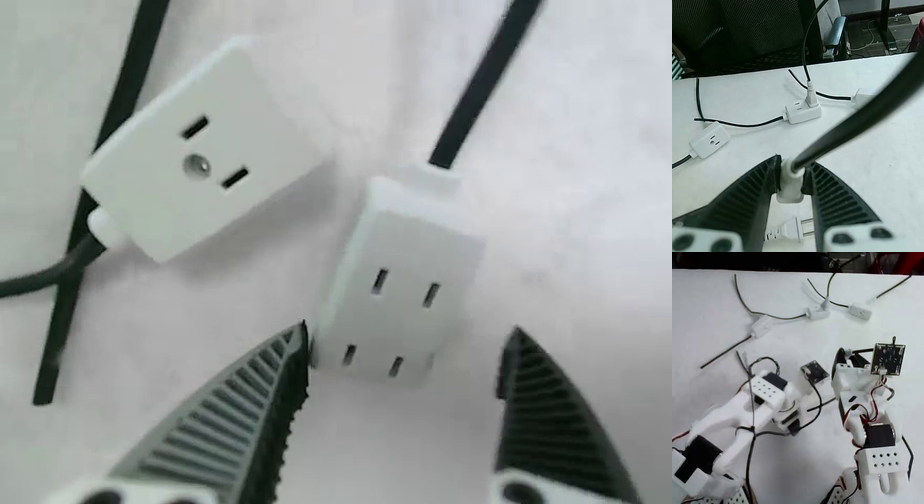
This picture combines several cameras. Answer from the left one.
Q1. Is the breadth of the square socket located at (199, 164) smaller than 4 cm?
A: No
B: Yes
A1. B: Yes

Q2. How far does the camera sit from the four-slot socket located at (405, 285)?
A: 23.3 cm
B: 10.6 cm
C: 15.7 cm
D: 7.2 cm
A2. B: 10.6 cm

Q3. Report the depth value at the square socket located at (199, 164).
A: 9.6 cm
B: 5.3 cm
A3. A: 9.6 cm

